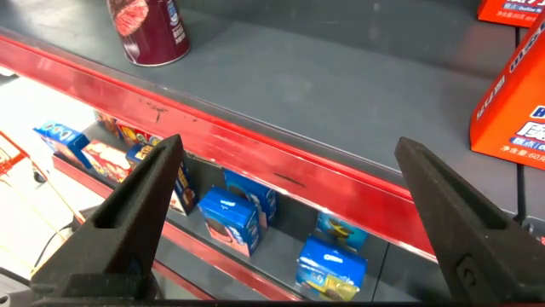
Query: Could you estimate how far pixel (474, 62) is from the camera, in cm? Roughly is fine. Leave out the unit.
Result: 26
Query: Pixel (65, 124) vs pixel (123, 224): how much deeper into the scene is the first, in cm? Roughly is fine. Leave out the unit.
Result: 63
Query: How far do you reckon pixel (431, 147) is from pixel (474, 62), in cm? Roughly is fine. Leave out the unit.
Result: 13
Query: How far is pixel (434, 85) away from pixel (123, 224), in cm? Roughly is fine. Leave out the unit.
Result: 25
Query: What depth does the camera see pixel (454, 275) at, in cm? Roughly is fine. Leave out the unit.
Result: 8
